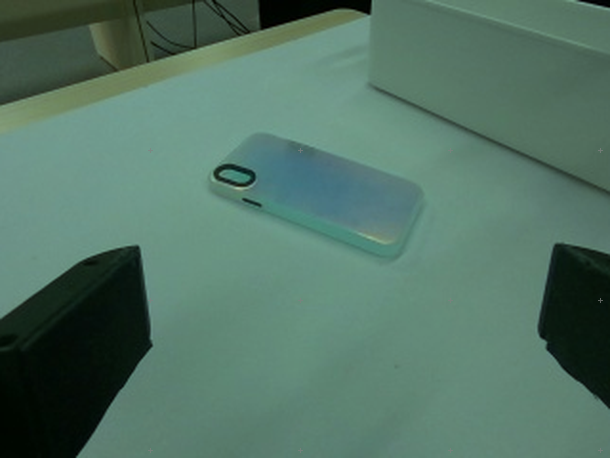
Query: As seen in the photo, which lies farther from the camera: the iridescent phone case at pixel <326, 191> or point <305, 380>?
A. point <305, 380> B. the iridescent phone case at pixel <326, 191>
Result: B
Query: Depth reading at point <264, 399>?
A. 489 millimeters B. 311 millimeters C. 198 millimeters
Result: C
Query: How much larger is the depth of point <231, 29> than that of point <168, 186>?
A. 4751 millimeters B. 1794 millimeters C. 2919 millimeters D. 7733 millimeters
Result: B
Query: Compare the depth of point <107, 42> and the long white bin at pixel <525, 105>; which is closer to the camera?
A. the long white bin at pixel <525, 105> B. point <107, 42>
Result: A
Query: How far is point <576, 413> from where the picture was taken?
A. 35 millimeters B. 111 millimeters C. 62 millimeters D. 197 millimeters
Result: D
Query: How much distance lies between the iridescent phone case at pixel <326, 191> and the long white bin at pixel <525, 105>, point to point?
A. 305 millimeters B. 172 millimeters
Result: B
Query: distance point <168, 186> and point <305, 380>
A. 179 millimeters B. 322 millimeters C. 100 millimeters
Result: A
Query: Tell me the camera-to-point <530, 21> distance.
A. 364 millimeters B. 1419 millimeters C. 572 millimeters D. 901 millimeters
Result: A
